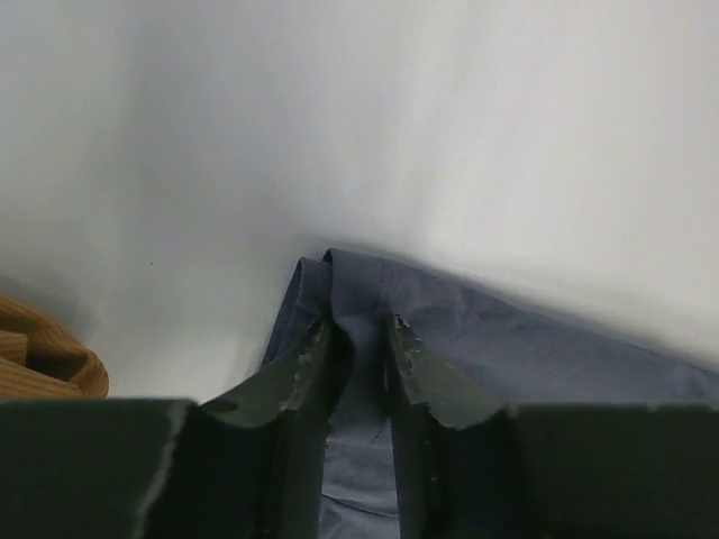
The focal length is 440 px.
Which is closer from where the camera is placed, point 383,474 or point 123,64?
point 123,64

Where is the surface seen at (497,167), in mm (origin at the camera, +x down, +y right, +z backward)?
(-35, 44, -145)

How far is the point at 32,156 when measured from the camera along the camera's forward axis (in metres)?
0.113

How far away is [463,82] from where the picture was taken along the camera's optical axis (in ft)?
0.437

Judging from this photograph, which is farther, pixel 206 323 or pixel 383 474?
pixel 383 474

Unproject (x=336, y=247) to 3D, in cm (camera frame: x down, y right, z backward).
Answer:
(-0.8, -0.9, -14.1)

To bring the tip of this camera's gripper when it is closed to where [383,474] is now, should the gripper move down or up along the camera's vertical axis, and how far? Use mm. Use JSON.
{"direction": "down", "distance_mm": 62}

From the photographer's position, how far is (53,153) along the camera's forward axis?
114 millimetres

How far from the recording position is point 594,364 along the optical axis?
181mm

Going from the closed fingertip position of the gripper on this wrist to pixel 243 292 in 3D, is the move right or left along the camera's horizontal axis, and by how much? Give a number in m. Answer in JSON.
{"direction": "left", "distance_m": 0.036}

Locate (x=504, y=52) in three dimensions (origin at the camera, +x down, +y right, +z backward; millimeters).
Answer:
(-68, 43, -133)

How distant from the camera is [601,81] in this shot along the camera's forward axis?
144 millimetres

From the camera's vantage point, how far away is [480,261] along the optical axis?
0.155 m

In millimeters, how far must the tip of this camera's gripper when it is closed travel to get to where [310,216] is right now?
41

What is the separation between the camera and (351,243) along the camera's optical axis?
141 millimetres

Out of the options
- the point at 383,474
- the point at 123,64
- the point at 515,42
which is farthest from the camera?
the point at 383,474

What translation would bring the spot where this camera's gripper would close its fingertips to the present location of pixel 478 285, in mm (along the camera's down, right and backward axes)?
(-13, 43, -9)

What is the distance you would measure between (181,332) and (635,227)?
16.8cm

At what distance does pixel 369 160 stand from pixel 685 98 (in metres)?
0.117

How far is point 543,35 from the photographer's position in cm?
13.4

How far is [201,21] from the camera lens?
0.112 meters

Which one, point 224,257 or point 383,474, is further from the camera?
point 383,474

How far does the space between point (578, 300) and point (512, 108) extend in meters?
0.080

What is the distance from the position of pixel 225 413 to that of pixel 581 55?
148 mm

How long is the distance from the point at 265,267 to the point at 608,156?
4.92 inches

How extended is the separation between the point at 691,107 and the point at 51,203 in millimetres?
209

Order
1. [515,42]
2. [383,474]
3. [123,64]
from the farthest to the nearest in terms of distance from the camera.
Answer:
[383,474], [515,42], [123,64]
